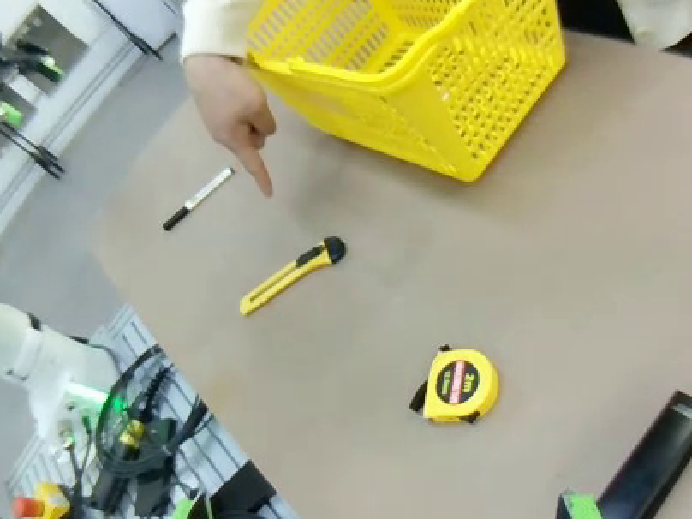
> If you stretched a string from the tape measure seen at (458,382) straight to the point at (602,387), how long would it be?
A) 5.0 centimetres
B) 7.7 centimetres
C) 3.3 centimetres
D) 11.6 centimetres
D
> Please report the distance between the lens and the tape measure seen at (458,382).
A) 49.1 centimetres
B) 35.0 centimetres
A
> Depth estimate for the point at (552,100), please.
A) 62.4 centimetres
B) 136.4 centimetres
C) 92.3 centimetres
A
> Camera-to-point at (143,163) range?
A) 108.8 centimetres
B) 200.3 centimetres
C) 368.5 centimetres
A
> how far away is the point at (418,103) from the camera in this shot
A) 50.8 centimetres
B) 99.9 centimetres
A
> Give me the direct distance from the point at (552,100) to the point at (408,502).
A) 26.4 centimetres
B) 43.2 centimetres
B
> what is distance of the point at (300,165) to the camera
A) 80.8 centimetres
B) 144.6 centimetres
A
